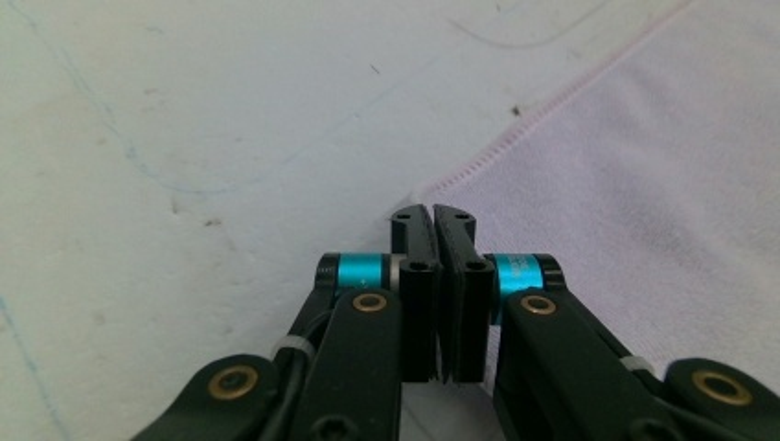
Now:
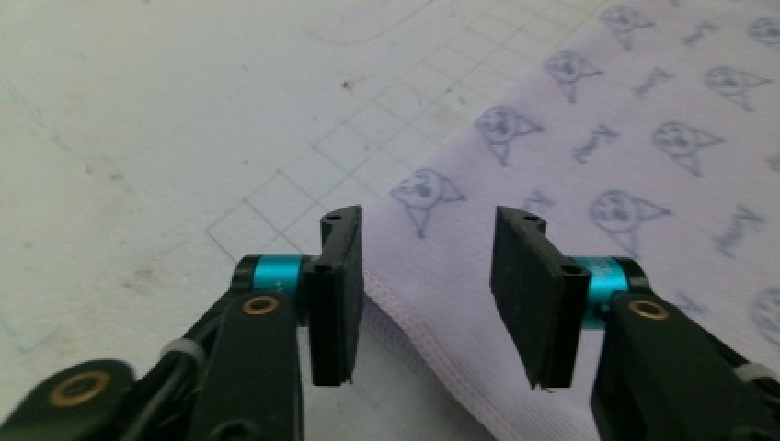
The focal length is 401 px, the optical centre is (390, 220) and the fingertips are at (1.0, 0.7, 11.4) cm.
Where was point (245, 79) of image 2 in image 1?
[377, 89]
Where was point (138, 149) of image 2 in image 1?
[240, 182]
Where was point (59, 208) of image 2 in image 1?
[140, 265]
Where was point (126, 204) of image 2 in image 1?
[227, 269]
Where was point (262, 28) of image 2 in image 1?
[393, 12]
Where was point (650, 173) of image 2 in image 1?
out of view
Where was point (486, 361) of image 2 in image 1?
out of view
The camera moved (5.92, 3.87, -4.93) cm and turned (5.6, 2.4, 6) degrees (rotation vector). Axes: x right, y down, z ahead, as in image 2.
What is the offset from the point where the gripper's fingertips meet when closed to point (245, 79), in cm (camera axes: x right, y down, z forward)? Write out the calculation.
Same point in image 1: (377, 89)
Lens distortion: small
Without the rotation = (377, 89) rotated by (-5.6, -2.4, -6) degrees = (349, 134)
Shift in x = 349 - 245 = 104 px
Pixels from centre = 349 - 390 = -41 px
Depth = (focal length * move right - pixels from centre * move ahead) / shift = (401 * 5.92 - (-41) * (-4.93)) / 104 = (2373.92 - 202.13) / 104 = 2171.79 / 104 = 20.9 cm
Right of the camera = (x - centre x) * depth / focal length = (245 - 390) * 20.9 / 401 = -7.6 cm
Down from the camera = (y - centre y) * depth / focal length = (79 - 220) * 20.9 / 401 = -7.3 cm
Offset = (right, down, depth) - fingertips = (-7.6, -7.3, 20.9) - (1.0, 0.7, 11.4) = (-8.6, -8.0, 9.5) cm
Between the fingers? no
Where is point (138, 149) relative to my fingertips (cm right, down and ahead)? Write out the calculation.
Same point in image 1: (240, 182)
Lens distortion: small
Without the rotation = (240, 182) rotated by (-5.6, -2.4, -6) degrees = (220, 238)
Shift in y = 238 - 149 = 89 px
Pixels from centre = 238 - 220 = 18 px
Depth = (focal length * move down - pixels from centre * move ahead) / shift = (401 * 3.87 - 18 * (-4.93)) / 89 = (1551.87 - (-88.74)) / 89 = 1640.61 / 89 = 18.4 cm
Right of the camera = (x - centre x) * depth / focal length = (138 - 390) * 18.4 / 401 = -11.6 cm
Down from the camera = (y - centre y) * depth / focal length = (149 - 220) * 18.4 / 401 = -3.3 cm
Offset = (right, down, depth) - fingertips = (-11.6, -3.3, 18.4) - (1.0, 0.7, 11.4) = (-12.6, -4.0, 7.0) cm
Between the fingers? no
